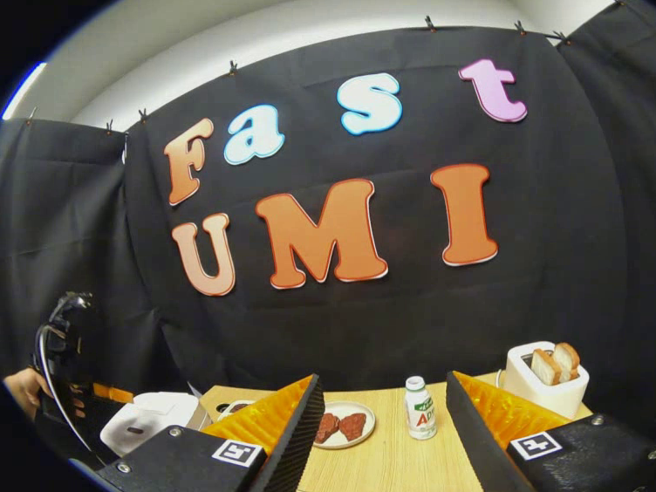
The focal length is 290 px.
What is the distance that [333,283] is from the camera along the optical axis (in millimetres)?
838

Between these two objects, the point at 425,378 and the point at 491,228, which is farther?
the point at 425,378

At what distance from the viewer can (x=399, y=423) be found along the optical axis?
1.805ft

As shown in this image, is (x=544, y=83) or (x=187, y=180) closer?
(x=544, y=83)

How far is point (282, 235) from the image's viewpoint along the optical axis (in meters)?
0.858

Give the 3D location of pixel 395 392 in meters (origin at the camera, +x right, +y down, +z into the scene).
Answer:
(0.185, 0.497, 0.716)

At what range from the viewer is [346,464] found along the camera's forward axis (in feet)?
1.403

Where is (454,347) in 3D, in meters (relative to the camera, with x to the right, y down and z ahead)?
(0.385, 0.362, 0.754)

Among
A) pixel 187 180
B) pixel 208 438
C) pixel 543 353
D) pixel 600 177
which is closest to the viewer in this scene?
pixel 208 438

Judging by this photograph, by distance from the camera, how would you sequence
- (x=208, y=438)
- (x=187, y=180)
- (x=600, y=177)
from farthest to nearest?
(x=187, y=180) → (x=600, y=177) → (x=208, y=438)

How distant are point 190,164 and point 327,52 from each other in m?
0.694

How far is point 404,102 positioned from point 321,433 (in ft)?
3.522

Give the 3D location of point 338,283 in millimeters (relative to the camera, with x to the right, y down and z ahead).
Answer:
(31, 126, 834)

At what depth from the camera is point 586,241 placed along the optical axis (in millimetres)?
593

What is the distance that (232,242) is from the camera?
3.035 feet

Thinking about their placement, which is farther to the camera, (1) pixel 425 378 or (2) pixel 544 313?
(1) pixel 425 378

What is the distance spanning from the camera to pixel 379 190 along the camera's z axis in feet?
2.533

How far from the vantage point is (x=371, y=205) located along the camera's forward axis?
0.782 metres

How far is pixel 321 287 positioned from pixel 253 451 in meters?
0.787

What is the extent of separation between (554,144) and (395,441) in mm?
1051

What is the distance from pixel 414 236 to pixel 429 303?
227 mm

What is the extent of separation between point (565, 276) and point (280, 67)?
128.8 centimetres

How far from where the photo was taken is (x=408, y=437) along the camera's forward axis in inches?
19.09
